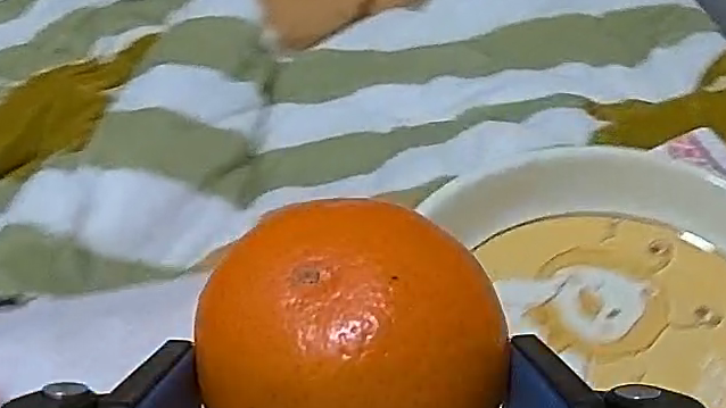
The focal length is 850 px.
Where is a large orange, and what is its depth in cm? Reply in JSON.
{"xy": [353, 334], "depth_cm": 12.5}
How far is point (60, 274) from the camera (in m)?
0.58
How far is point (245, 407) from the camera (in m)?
0.13
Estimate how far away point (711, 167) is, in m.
0.44
